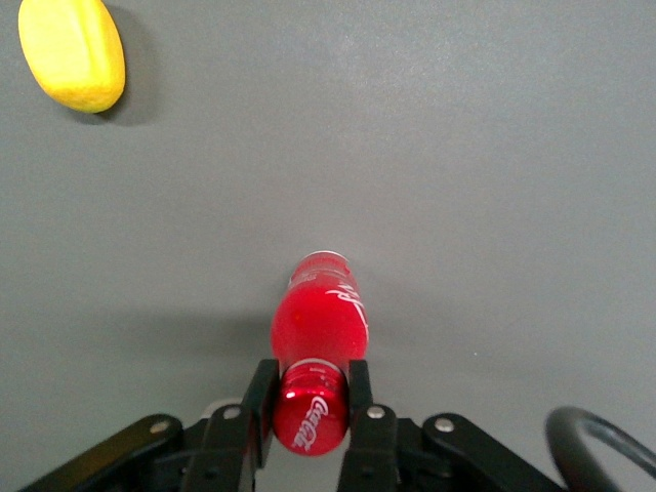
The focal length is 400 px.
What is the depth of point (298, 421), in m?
0.128
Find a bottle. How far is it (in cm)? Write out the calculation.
Pixel: (320, 332)
Edge pixels: (273, 353), (364, 353)
Apparent span = 364 - 273 = 91 px
Physical span ≈ 4.1 cm
Distance from the camera = focal length · physical span / apparent span = 400 · 4.1 / 91 = 18.0 cm
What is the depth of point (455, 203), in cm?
30.4
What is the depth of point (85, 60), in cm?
24.5
